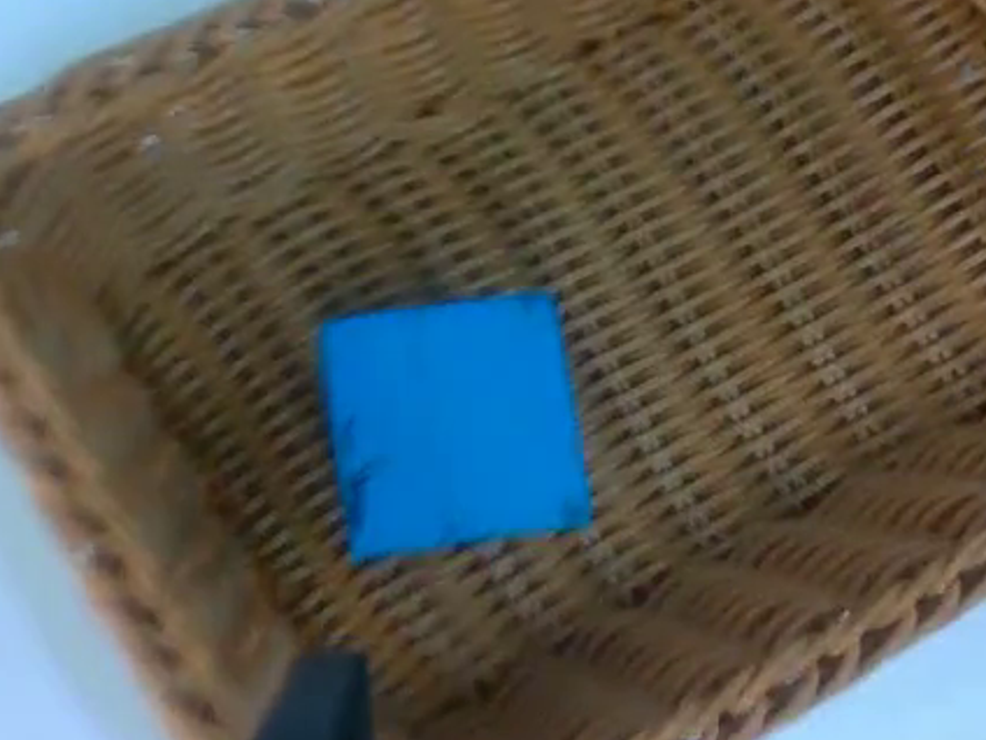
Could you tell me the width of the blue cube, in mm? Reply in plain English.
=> Best guess: 49mm.
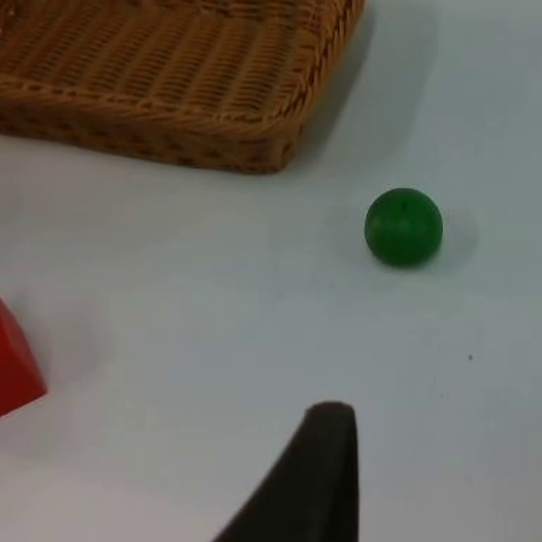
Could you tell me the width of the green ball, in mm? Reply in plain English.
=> Best guess: 41mm.
